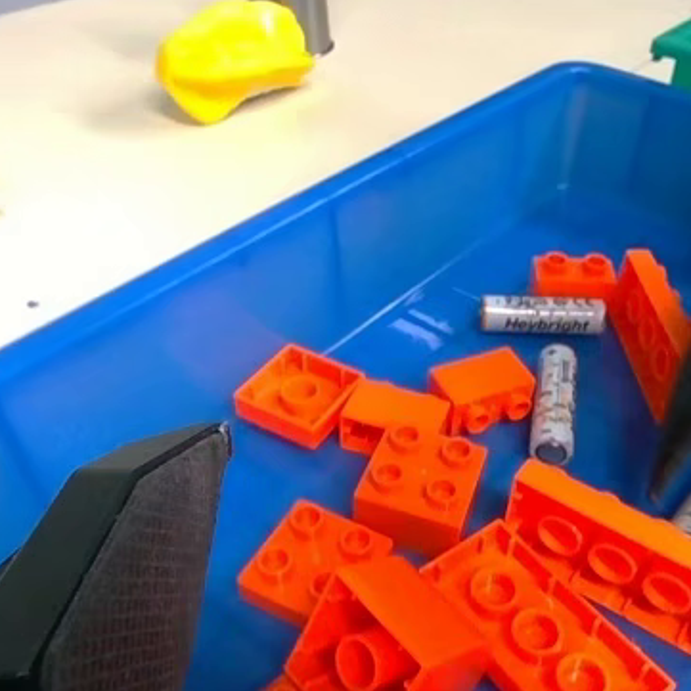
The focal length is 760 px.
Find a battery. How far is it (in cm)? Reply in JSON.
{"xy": [506, 312], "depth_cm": 27.3}
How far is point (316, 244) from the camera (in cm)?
24.3
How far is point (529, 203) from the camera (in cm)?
34.5
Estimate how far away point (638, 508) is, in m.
0.225
